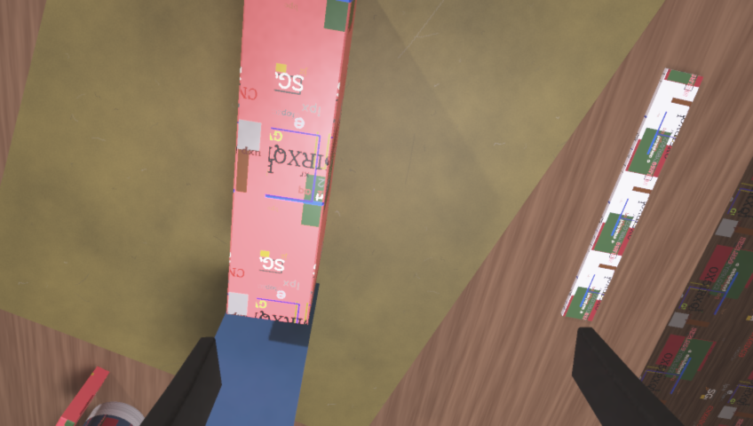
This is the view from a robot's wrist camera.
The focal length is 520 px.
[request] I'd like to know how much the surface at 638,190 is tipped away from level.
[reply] 0°
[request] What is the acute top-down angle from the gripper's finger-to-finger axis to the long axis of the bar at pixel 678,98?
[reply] 77°
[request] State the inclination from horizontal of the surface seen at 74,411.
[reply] 90°
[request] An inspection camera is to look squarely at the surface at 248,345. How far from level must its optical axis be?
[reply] 0°
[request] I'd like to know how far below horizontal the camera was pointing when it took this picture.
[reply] 66°
